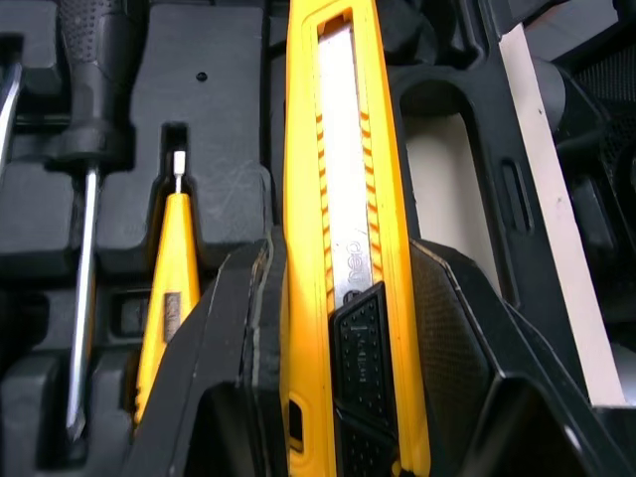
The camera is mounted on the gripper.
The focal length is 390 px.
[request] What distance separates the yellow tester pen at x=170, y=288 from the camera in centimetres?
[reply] 10.1cm.
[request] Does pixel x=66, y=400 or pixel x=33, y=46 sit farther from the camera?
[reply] Pixel x=33, y=46.
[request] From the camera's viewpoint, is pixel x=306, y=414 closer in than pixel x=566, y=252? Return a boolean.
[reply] True
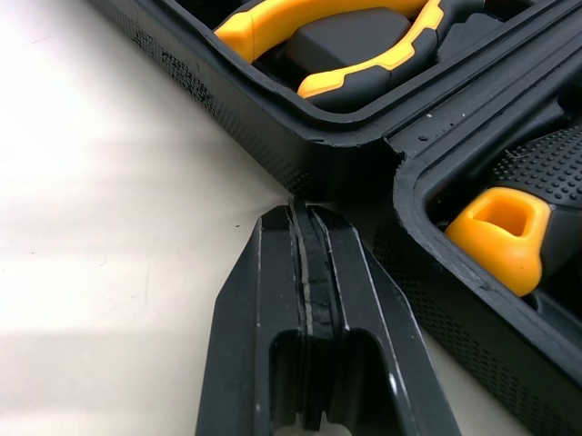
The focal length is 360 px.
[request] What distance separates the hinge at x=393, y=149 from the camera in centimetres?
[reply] 7.6cm.
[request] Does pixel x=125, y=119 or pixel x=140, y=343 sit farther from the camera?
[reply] Pixel x=125, y=119.
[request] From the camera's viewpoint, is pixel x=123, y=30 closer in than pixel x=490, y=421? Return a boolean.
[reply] False
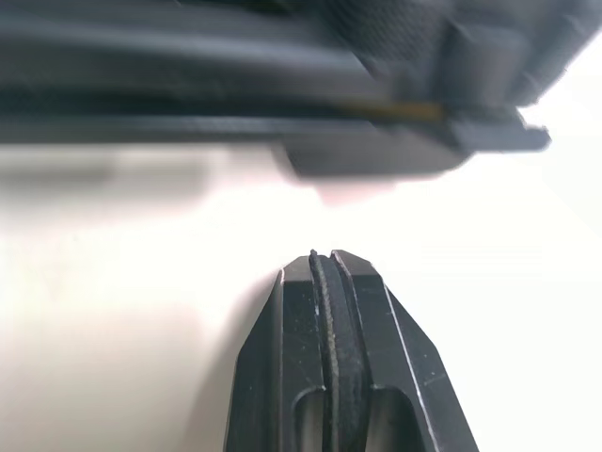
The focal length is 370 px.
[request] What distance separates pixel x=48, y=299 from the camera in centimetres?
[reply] 8.2cm.
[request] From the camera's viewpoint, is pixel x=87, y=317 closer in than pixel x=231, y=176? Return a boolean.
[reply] True
